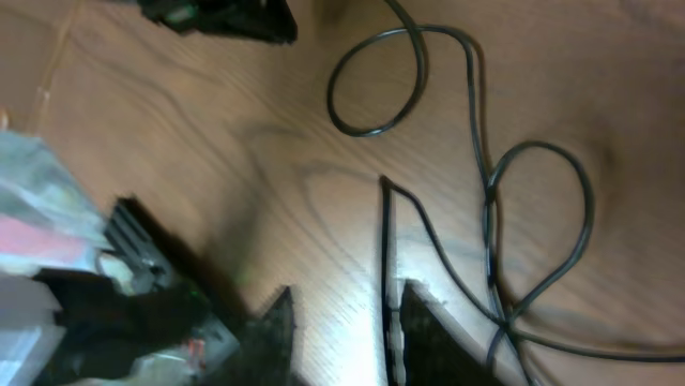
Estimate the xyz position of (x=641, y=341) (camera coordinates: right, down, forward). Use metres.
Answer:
(0.187, 0.093, 0.214)

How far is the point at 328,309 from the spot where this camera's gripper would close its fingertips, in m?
0.240

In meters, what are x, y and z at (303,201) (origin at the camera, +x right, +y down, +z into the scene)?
(-0.036, 0.009, 0.347)

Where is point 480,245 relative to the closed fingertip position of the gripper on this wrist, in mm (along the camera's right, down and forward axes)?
(107, 6, 169)

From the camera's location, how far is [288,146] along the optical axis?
36.2 centimetres

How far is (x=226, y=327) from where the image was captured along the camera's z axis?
1.163 ft

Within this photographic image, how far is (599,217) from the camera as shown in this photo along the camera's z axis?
22.9 cm

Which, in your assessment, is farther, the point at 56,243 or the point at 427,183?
the point at 56,243

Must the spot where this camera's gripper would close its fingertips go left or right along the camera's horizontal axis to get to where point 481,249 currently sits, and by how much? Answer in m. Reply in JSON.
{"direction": "right", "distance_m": 0.108}

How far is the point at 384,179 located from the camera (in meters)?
0.307

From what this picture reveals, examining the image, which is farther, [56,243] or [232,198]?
[56,243]

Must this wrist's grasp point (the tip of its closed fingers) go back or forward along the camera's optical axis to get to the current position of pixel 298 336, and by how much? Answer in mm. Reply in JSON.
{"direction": "back", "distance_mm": 19}

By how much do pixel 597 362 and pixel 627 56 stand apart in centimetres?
20.3

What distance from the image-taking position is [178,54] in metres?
0.470

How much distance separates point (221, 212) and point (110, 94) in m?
0.322

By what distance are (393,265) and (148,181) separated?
36.7cm

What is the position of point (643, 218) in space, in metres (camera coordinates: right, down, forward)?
(0.193, 0.017, 0.218)

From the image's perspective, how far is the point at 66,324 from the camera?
0.257 m

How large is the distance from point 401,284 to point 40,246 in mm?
899

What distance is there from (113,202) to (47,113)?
0.338m

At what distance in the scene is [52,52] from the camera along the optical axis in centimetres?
64.4

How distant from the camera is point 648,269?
215 mm

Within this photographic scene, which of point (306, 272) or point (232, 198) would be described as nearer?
point (306, 272)

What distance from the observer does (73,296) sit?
283 mm

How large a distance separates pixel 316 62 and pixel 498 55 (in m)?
0.172

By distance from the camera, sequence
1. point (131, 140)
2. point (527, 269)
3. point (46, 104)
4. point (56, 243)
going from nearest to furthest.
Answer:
1. point (527, 269)
2. point (131, 140)
3. point (46, 104)
4. point (56, 243)

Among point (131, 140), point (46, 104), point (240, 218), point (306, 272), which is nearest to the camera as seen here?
point (306, 272)
